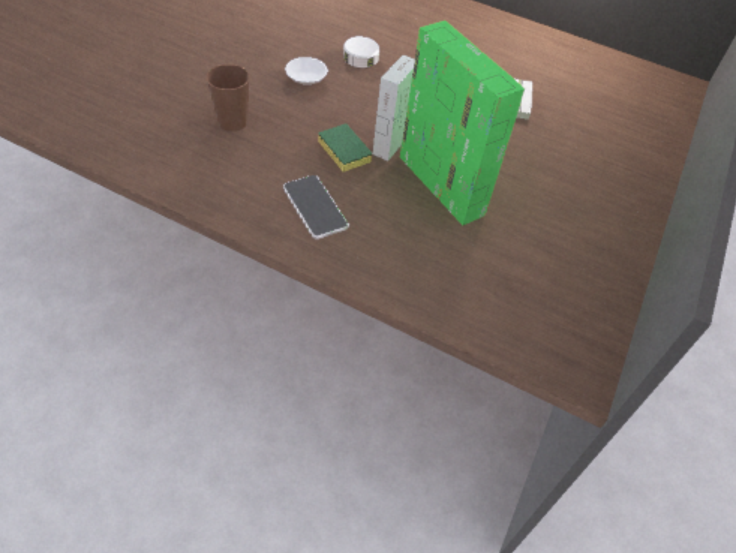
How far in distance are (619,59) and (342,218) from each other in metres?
0.925

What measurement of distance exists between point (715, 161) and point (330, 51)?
90.0cm

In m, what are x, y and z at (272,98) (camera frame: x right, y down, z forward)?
(-0.212, -0.394, 1.435)

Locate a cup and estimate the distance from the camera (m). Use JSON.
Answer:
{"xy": [230, 99], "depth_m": 1.281}

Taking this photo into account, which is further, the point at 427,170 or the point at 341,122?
the point at 341,122

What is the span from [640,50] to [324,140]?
898mm

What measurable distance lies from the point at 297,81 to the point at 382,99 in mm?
301

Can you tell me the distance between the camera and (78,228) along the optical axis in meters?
2.100

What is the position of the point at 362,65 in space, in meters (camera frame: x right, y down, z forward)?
(-0.014, -0.497, 1.517)

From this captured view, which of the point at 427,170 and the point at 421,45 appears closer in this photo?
the point at 421,45

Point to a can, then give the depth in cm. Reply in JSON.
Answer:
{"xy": [362, 53], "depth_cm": 150.6}

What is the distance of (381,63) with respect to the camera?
1.546 meters

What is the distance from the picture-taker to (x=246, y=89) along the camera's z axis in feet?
4.225

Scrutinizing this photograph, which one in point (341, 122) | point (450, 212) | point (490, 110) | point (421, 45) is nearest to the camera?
point (490, 110)

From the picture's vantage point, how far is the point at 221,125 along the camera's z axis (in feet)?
4.437

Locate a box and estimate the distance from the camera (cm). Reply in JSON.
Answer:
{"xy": [393, 108], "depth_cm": 123.4}

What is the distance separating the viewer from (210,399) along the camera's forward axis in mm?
1782

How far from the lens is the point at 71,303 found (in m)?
1.930

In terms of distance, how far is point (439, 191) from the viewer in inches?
49.88

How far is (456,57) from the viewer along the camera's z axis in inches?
41.86

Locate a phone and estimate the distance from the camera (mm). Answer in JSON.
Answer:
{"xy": [315, 207], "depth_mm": 1235}
